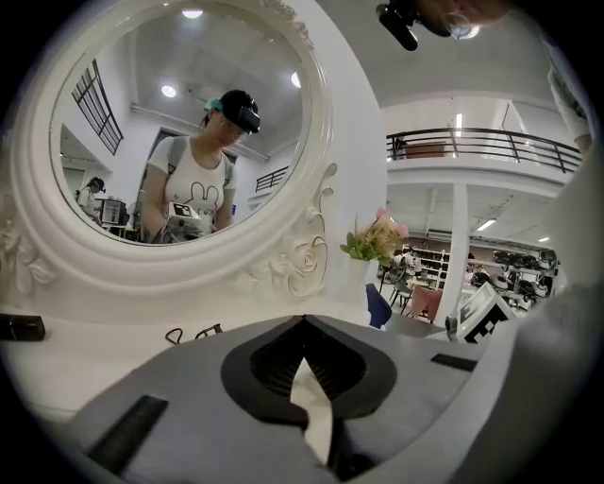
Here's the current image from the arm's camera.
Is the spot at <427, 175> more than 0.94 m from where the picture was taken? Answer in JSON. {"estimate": true}
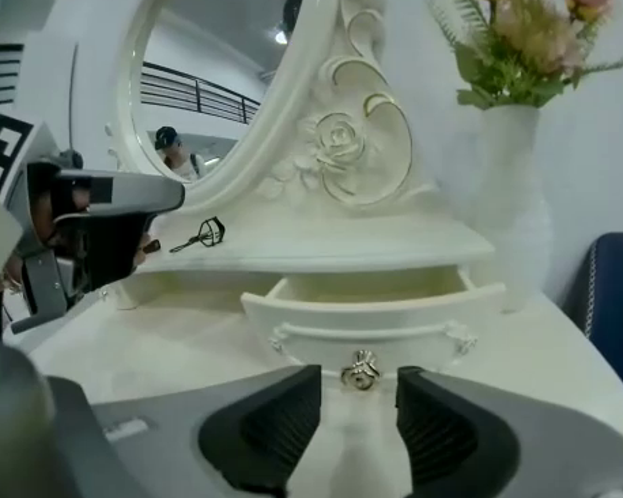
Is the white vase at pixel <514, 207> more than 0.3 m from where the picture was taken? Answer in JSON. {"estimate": false}
